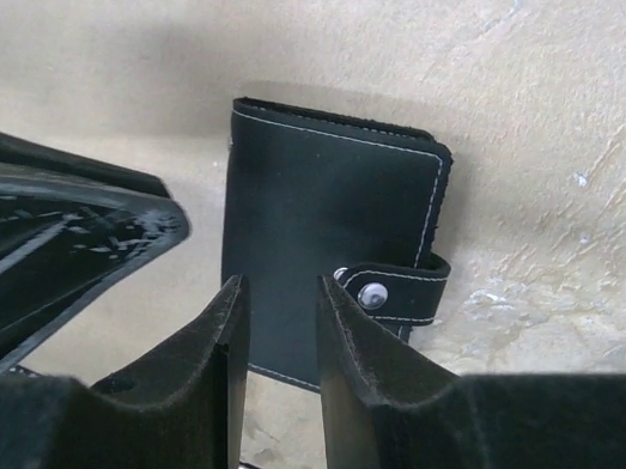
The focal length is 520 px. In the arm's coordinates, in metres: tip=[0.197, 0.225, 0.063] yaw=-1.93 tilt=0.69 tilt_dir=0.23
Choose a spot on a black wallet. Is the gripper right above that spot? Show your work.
Black wallet: at (335, 176)
Spot straight below the gripper: (325, 245)
Gap right in the image ~ 0.004 m
Gap up in the image ~ 0.025 m
Image right, in the arm's axes = (cos(yaw), sin(yaw)) = (cos(-1.93), sin(-1.93)) = (-0.352, -0.936)
Image up, in the arm's axes = (-sin(yaw), cos(yaw)) = (0.936, -0.352)
Move = gap right * image right + gap up * image up = 0.004 * (-0.352, -0.936) + 0.025 * (0.936, -0.352) = (0.022, -0.013) m
New position = tip + move = (0.197, 0.225) + (0.022, -0.013) = (0.219, 0.212) m
Length of the move = sqrt(0.022**2 + (-0.013)**2) = 0.026 m
Lined up (within 0.02 m)? 0.026 >= 0.02, so no
